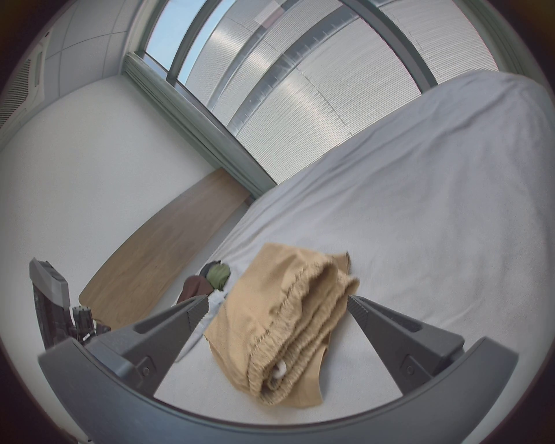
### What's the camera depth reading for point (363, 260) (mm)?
177

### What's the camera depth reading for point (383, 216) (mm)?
201

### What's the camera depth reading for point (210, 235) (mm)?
1042

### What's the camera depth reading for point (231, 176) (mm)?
1360

